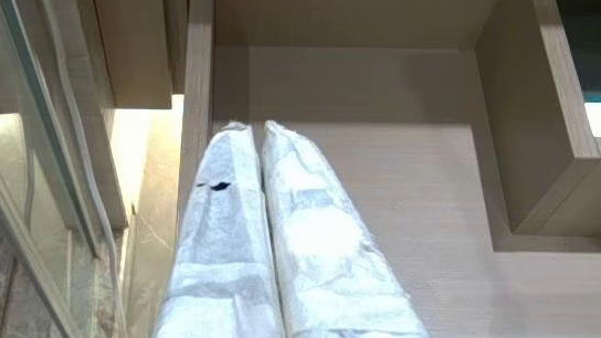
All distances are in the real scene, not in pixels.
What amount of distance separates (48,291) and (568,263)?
401 mm

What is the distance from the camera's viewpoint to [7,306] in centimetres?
73.2

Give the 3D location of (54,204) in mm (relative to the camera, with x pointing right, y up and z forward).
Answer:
(-203, -30, 574)

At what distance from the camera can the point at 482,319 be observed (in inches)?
21.91

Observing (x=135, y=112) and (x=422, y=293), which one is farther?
(x=135, y=112)

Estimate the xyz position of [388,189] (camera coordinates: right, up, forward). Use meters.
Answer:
(0.069, -0.017, 0.604)

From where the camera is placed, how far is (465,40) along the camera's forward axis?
0.67m

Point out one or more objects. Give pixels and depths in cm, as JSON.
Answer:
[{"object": "drawer", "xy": [591, 328], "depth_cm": 56.4}]

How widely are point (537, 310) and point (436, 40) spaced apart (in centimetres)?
25.2

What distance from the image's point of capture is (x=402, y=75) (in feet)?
2.18

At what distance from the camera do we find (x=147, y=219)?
2.850ft

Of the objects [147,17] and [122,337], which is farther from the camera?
[122,337]

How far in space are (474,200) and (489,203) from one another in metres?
0.01

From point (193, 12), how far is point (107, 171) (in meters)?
0.22

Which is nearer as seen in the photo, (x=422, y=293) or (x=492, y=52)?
(x=422, y=293)

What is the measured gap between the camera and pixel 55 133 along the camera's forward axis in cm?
56.3

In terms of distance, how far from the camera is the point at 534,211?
569 mm

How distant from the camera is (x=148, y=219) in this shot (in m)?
0.87
